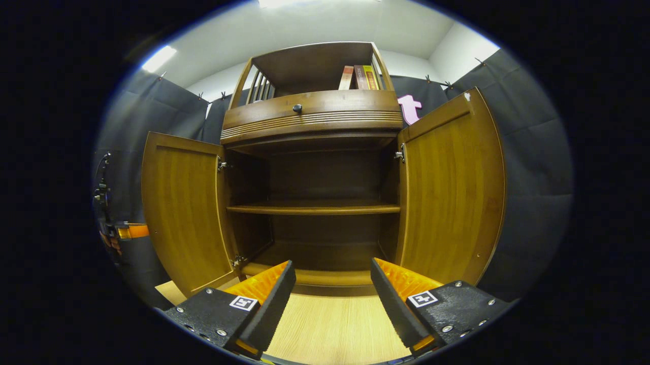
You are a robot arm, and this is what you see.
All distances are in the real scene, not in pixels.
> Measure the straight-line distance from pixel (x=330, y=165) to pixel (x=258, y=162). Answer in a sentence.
Measured in 3D, the distance from pixel (x=330, y=165) to pixel (x=258, y=162) is 13.7 inches.
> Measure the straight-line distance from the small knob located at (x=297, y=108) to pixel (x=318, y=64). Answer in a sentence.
Measured in 3D, the distance from the small knob located at (x=297, y=108) to pixel (x=318, y=64) is 20.3 inches.
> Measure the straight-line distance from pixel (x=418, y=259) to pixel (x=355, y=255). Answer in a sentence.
Measured in 3D, the distance from pixel (x=418, y=259) to pixel (x=355, y=255) is 16.0 inches.
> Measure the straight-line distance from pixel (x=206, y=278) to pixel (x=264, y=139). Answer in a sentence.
Measured in 3D, the distance from pixel (x=206, y=278) to pixel (x=264, y=139) is 20.8 inches.
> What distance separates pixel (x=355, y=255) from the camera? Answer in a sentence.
Pixel (x=355, y=255) has a depth from the camera of 25.9 inches.
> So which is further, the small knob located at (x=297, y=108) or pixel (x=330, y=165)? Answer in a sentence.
Between the small knob located at (x=297, y=108) and pixel (x=330, y=165), the object deeper in the scene is pixel (x=330, y=165).
